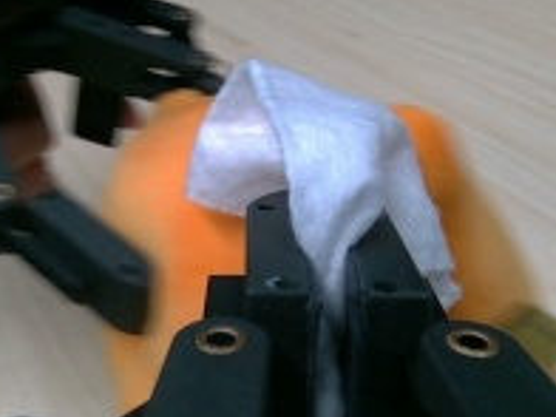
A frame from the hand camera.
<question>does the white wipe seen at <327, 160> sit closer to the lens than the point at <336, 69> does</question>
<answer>Yes.</answer>
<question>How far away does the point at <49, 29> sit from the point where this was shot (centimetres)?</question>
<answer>19 centimetres.</answer>
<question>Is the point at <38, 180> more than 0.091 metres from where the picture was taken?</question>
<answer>Yes.</answer>
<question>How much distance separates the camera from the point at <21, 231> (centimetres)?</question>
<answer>15 centimetres.</answer>
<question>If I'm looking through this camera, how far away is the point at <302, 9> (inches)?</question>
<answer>18 inches.</answer>
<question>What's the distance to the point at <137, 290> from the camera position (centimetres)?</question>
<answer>12 centimetres.</answer>
